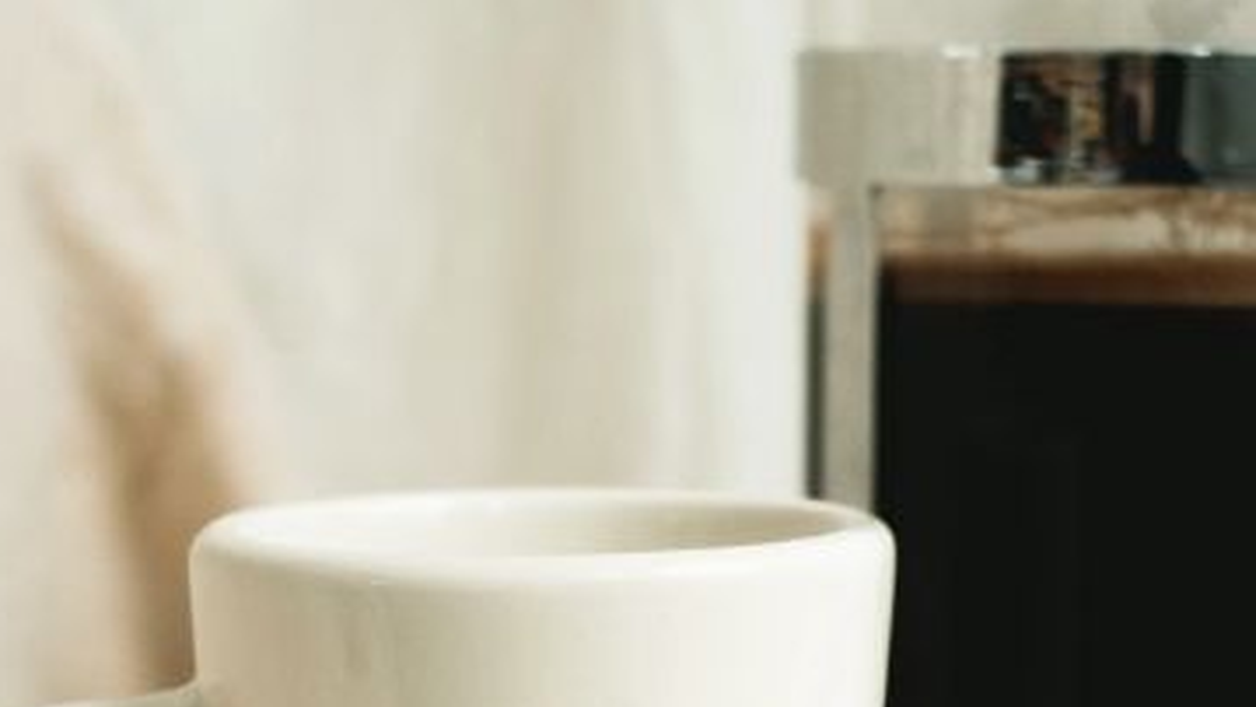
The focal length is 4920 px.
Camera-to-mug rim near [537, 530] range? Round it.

62 cm

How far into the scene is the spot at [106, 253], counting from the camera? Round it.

76 cm

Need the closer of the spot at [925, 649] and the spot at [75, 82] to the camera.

the spot at [925, 649]

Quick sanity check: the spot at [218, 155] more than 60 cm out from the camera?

yep

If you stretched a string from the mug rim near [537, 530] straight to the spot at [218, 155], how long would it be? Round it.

21 cm

